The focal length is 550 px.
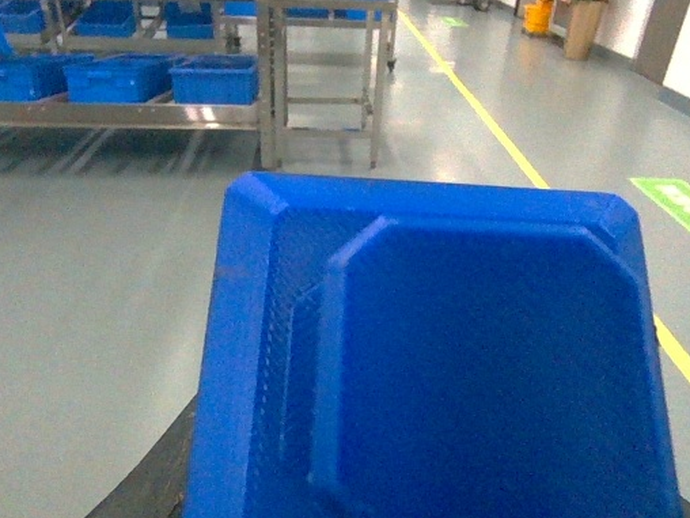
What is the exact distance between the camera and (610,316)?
62 mm

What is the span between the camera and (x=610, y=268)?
62 mm

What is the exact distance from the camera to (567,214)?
65 mm

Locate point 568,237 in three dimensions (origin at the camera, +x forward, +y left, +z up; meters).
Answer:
(0.060, -0.024, 0.002)

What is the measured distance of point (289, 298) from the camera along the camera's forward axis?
63mm

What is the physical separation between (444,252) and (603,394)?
0.082 ft

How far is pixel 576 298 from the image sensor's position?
2.43 inches

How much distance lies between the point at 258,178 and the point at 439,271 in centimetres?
2.7

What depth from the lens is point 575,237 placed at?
60 mm

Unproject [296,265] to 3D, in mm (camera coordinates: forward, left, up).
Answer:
(63, 6, -1)

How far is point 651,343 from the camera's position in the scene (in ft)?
0.208

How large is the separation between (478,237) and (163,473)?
48 mm

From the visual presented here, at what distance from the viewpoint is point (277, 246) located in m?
0.062

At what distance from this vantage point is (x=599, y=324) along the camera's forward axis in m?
0.062

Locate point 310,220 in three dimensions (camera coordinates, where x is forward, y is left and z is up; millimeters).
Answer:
(63, 4, 4)

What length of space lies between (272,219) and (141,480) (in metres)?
0.037

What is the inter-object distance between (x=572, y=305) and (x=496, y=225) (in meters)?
0.013
